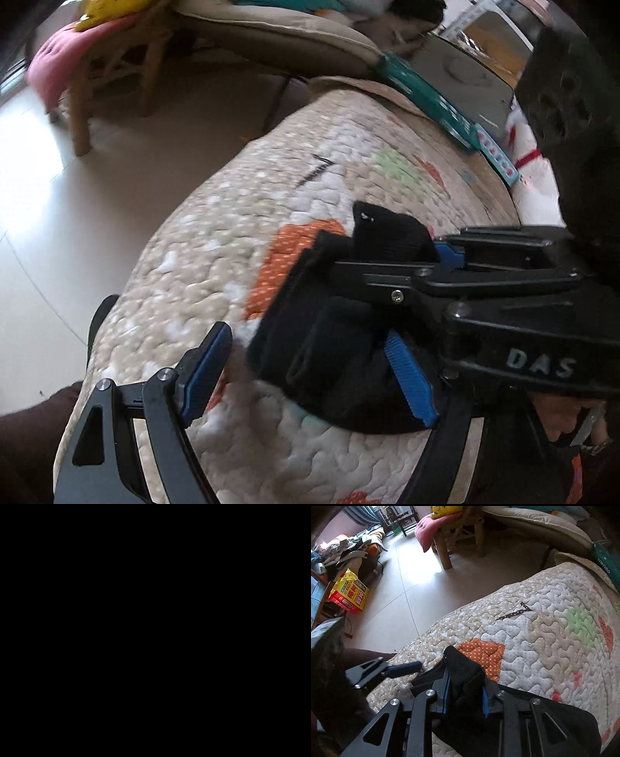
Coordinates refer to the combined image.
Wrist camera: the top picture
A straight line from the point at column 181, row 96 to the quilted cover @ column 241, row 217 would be eight hundred twenty-four millimetres long.
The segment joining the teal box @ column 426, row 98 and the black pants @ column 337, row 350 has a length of five hundred eighty millimetres.
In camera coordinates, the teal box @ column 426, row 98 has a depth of four hundred nine millimetres.
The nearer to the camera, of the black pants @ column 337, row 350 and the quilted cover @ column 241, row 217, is the black pants.
